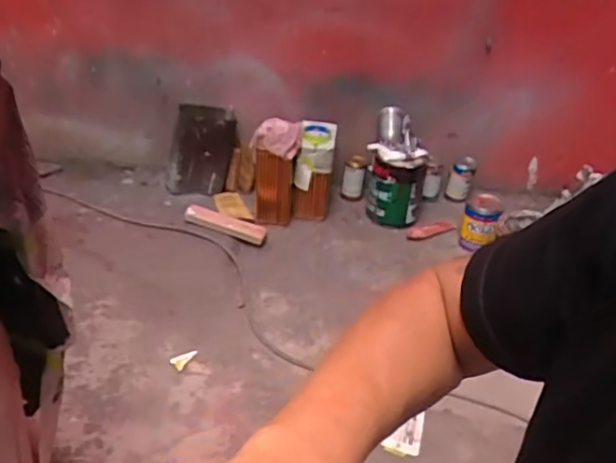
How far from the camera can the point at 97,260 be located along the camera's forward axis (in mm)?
1327

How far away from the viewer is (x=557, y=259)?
1.071ft

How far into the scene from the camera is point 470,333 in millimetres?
392

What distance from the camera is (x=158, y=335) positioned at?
1.175m

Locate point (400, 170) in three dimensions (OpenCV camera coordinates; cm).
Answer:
(26.1, -17.2, 159.9)

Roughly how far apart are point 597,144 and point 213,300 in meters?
1.232

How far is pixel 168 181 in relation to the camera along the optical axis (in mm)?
1732

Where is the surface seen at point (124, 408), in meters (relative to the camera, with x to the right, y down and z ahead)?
(-0.325, 0.314, 1.011)

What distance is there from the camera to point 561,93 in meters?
1.684

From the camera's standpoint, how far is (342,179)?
172.6cm

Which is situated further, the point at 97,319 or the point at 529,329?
the point at 97,319

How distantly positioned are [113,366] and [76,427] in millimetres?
152

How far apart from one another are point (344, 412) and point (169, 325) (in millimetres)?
938

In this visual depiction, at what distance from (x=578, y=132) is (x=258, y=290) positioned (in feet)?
3.552

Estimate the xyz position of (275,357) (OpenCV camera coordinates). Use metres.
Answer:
(-0.066, 0.255, 1.160)

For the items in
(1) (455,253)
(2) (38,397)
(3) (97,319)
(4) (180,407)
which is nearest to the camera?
(2) (38,397)

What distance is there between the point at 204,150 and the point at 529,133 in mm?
964

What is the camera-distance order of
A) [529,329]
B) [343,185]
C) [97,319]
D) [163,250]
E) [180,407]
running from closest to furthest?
1. [529,329]
2. [180,407]
3. [97,319]
4. [163,250]
5. [343,185]

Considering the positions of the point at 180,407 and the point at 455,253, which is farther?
the point at 455,253

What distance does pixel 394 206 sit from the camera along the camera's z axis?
1630 millimetres

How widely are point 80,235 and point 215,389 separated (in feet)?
2.043

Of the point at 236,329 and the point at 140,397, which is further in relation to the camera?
the point at 236,329

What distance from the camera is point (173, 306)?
4.106ft
